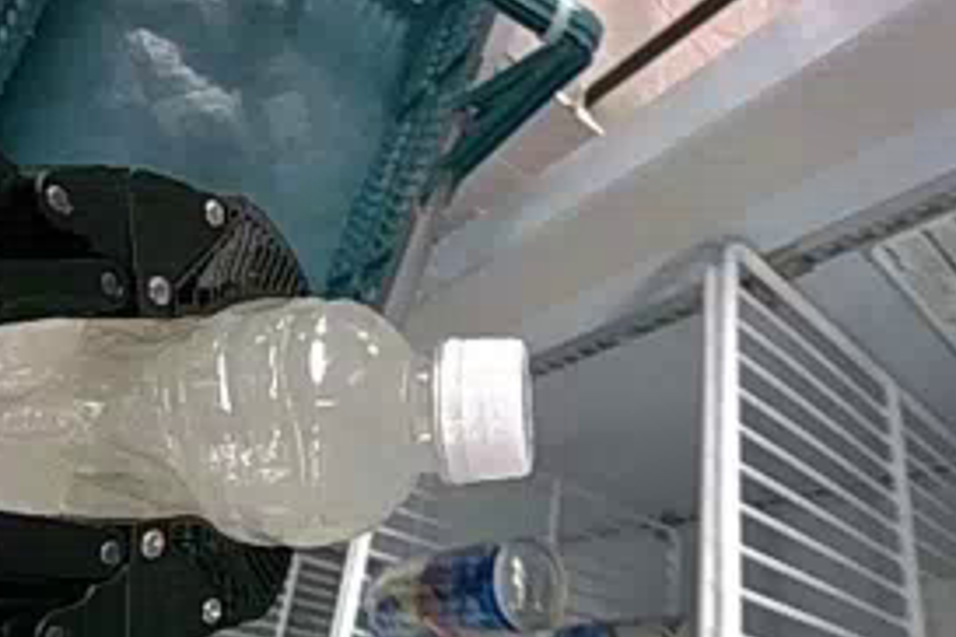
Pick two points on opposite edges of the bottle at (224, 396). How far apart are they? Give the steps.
True size ≈ 4.1 cm
Edges: (224, 313), (224, 530)
Apparent size = 530 − 313 = 217 px
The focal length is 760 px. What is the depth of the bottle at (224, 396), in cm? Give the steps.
Depth = focal length × true size ÷ apparent size = 760 × 4.1 ÷ 217 = 14.4 cm
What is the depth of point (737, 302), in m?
0.345
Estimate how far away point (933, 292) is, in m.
0.372
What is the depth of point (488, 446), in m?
0.157
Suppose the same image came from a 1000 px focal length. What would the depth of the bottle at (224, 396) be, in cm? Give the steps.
Depth = focal length × true size ÷ apparent size = 1000 × 4.1 ÷ 217 = 18.9 cm
